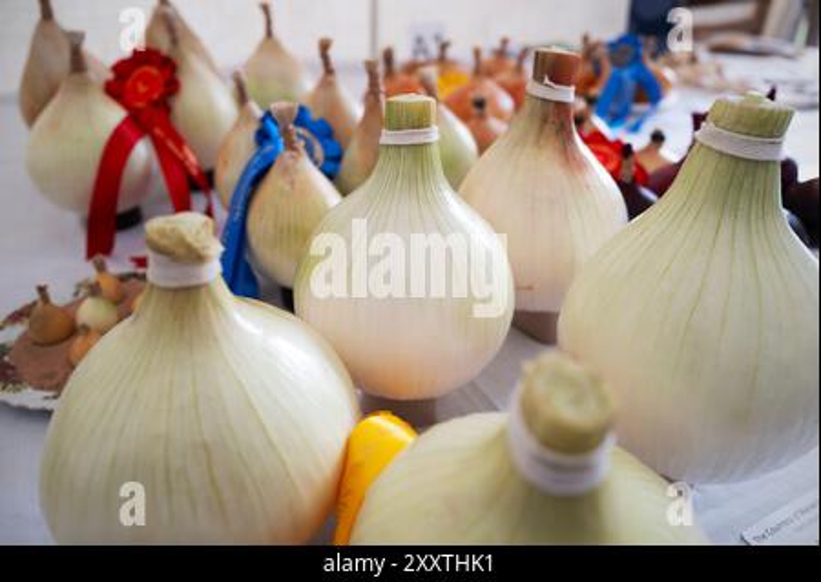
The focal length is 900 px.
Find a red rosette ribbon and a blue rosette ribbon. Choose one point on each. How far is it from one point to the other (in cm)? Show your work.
Red rosette ribbon: pixel (143, 119), depth ~ 95.0 cm
Blue rosette ribbon: pixel (252, 179), depth ~ 79.1 cm
Gap across the image ~ 16.6 cm
Depth gap = 95.0 - 79.1 = 15.9 cm
Straight-line distance = sqrt(gap across the image**2 + depth gap**2) = sqrt(16.6**2 + 15.9**2) = 23.0 cm
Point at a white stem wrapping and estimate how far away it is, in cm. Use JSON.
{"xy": [555, 462], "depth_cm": 41.4}
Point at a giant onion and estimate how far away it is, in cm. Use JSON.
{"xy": [522, 475], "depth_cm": 42.8}
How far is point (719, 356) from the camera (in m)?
0.510
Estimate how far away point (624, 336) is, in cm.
54.4
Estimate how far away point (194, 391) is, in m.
0.490
